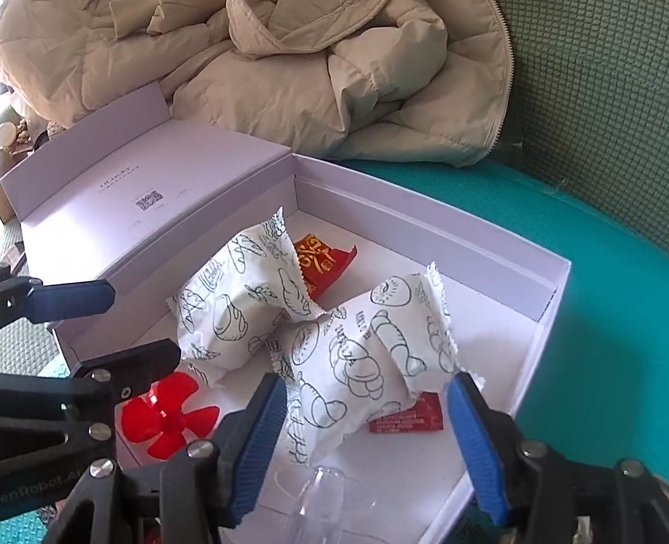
<question>what is distance of the surface at (511,155) to the camera</question>
<answer>About 0.358 m from the camera.</answer>
<question>Please give distance of the surface at (212,161) from the surface at (651,203).</question>
<answer>Looks like 0.416 m.</answer>
<question>Work out how far the surface at (82,198) is from the camera's viewpoint.</question>
<answer>Roughly 0.260 m from the viewpoint.</answer>
<question>What's the distance to the surface at (348,159) from the camera position?</question>
<answer>Estimated at 0.356 m.</answer>
<question>From the camera, how far is the surface at (314,2)?</question>
<answer>It's 0.306 m away.</answer>
<question>At what distance from the camera does the surface at (651,203) appear?</question>
<answer>0.243 m from the camera.</answer>
<question>The surface at (212,161) vs the surface at (250,271): how much deeper into the scene is the first?</question>
<answer>Just about 0.090 m.</answer>
<question>Give the 3D distance separating the surface at (250,271) and the surface at (314,2).</question>
<answer>The distance is about 0.326 m.</answer>
